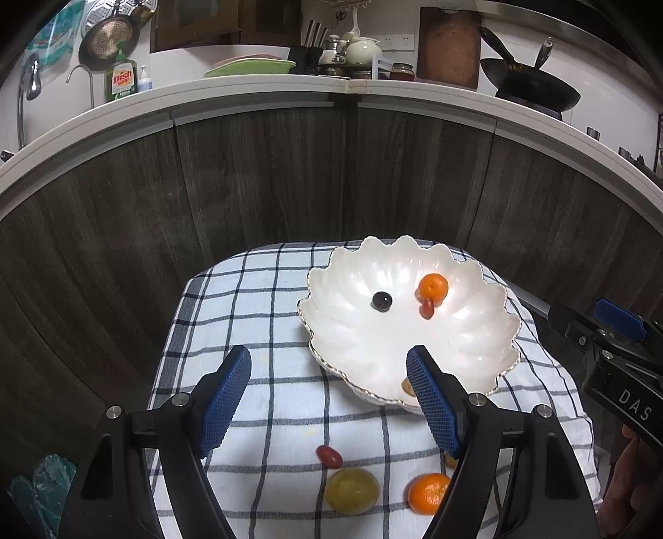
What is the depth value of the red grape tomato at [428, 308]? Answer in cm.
About 34.1cm.

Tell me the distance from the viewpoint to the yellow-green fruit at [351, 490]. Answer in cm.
About 15.5cm.

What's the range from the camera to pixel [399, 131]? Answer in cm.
About 50.4cm.

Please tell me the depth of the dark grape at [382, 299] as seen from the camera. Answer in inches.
About 13.8in.

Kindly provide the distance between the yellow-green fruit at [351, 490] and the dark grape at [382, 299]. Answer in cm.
About 25.0cm.

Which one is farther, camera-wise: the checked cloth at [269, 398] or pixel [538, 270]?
Pixel [538, 270].

